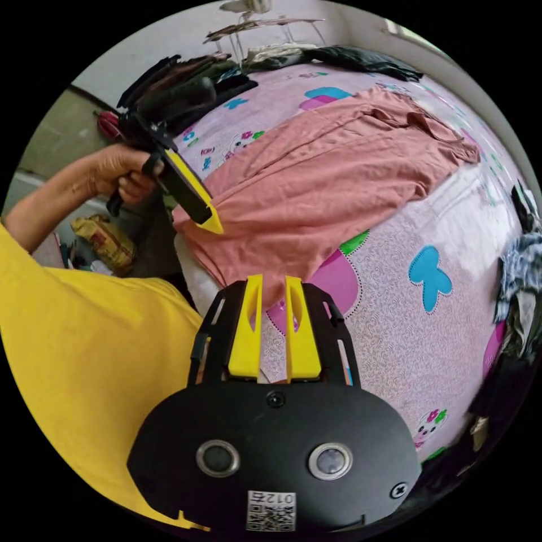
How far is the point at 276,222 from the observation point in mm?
183

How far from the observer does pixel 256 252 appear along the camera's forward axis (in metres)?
0.186

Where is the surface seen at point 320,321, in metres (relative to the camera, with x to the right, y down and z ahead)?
(0.027, 0.024, 0.079)

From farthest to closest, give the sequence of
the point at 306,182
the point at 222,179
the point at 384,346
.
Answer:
the point at 222,179 → the point at 306,182 → the point at 384,346

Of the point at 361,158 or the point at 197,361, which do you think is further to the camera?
the point at 361,158

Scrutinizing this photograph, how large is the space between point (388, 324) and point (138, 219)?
6.551 feet

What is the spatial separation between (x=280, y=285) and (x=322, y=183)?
0.138 meters

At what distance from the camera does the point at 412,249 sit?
0.142 meters

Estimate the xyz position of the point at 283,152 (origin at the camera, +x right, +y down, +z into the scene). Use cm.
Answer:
(1.9, -18.7, 19.7)

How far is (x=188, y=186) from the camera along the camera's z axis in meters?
0.120

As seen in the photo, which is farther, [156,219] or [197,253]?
[156,219]

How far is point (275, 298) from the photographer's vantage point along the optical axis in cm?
17.4

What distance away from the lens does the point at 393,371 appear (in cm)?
13.4

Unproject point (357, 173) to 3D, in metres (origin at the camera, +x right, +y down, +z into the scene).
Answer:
(0.114, -0.136, 0.164)

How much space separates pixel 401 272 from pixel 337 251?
0.081 metres

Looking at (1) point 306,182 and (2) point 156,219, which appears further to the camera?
(2) point 156,219

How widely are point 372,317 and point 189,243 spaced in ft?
0.828

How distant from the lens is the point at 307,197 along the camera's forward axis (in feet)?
0.582

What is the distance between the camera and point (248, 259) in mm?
188

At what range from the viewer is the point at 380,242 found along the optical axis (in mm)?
153

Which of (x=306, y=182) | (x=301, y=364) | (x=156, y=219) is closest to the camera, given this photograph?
(x=301, y=364)

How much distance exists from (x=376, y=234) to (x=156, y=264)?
1.495 m

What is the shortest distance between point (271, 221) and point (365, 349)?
0.185m
